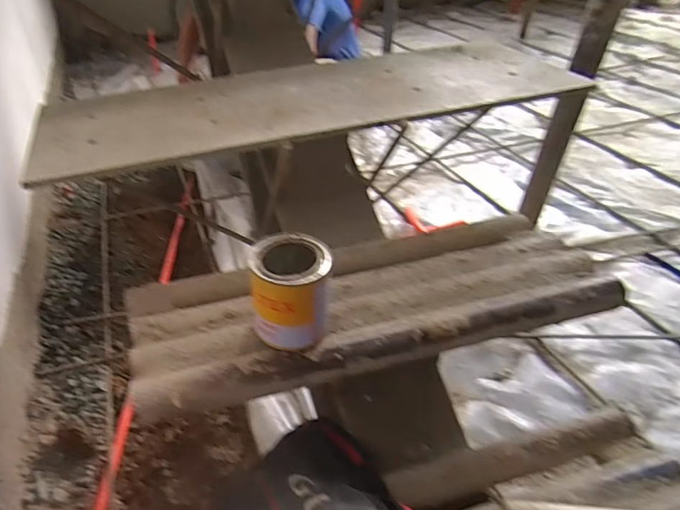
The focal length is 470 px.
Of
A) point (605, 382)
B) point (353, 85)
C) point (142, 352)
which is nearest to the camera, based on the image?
point (142, 352)

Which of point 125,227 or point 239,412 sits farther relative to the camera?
point 125,227

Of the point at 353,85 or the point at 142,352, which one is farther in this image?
the point at 353,85

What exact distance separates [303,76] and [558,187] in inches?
47.12

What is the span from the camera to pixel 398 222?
4.870 feet

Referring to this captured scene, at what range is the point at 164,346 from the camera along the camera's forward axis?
50.1 centimetres

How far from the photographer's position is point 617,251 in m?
1.403

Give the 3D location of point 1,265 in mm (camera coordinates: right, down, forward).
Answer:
(-732, 22, 902)

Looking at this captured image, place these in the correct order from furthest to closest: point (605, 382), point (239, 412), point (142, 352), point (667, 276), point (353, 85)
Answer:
point (667, 276) > point (605, 382) > point (239, 412) > point (353, 85) > point (142, 352)

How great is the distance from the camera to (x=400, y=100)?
2.292ft

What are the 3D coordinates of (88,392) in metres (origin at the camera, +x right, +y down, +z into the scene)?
(-0.555, 0.305, 0.950)

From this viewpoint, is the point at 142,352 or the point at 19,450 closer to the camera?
the point at 142,352

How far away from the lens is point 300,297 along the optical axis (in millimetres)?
469

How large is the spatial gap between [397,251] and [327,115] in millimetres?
212

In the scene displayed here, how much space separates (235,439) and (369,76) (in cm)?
67.6

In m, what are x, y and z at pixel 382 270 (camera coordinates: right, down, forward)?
(0.052, 0.021, 0.645)

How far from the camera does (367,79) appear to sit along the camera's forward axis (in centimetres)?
75.8

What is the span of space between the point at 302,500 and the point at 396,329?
0.686 ft

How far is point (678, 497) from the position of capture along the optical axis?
60.9 centimetres

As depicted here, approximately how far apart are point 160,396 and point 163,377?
2.4 centimetres

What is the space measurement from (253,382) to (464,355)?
27.03 inches

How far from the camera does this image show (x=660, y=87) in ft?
7.880

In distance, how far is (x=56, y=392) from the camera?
37.74 inches
